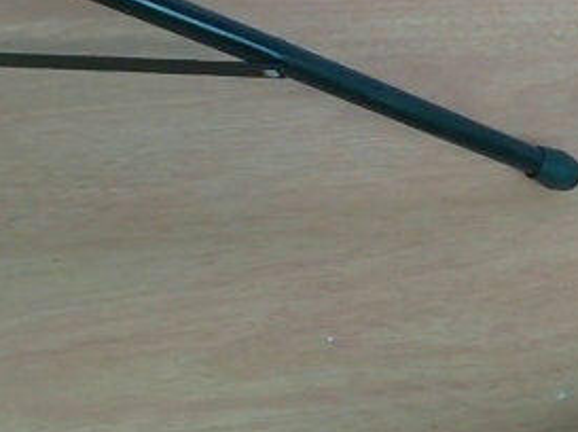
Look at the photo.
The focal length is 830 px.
Question: Can you tell how far point (37,380) is from the camera?
Answer: approx. 13.6 inches

Question: Tell me how far into the scene point (566,39) sits, measured from the camera.
Answer: approx. 16.6 inches

Question: How much distance separates the camera from point (166,183)?
Answer: approx. 14.9 inches

Question: i need the depth for point (149,405)
Answer: approx. 13.6 inches

